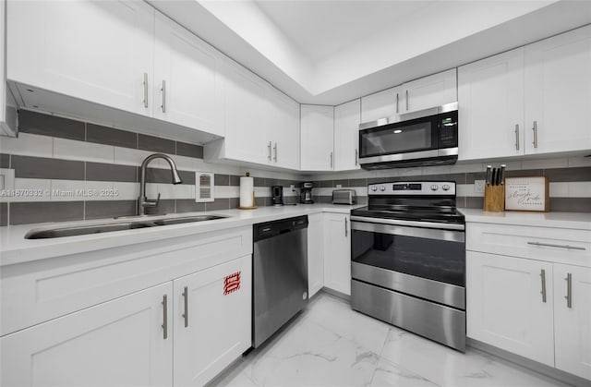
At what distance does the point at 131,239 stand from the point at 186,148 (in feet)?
3.36

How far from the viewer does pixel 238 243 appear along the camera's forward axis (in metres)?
1.24

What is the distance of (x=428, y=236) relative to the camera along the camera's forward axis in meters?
1.49

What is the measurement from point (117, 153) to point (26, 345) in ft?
3.28

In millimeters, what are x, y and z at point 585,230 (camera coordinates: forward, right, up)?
(1079, 1521, -193)

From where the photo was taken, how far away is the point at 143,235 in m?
0.81

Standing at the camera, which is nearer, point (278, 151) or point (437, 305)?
point (437, 305)

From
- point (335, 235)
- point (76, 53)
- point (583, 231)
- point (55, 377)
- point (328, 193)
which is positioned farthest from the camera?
point (328, 193)

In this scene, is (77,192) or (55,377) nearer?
(55,377)

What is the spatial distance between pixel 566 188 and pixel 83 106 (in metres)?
3.13

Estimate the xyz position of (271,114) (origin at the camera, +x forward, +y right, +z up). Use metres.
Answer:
(2.00, -0.23, 0.76)

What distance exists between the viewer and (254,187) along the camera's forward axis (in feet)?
7.28

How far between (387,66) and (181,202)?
1980 millimetres

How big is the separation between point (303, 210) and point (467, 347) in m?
1.52

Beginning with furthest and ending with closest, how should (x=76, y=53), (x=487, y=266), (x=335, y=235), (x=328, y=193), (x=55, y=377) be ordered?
(x=328, y=193) > (x=335, y=235) > (x=487, y=266) > (x=76, y=53) > (x=55, y=377)

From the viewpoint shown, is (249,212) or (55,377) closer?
(55,377)

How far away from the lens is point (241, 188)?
1956 mm

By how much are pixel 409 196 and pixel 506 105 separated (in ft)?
3.12

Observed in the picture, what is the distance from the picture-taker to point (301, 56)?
1.99 m

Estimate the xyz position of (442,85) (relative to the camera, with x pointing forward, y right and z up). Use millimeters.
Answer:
(1738, 1243, 912)

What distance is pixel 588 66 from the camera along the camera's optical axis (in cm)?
126

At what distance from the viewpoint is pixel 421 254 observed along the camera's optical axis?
155cm

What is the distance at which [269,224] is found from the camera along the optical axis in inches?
56.4
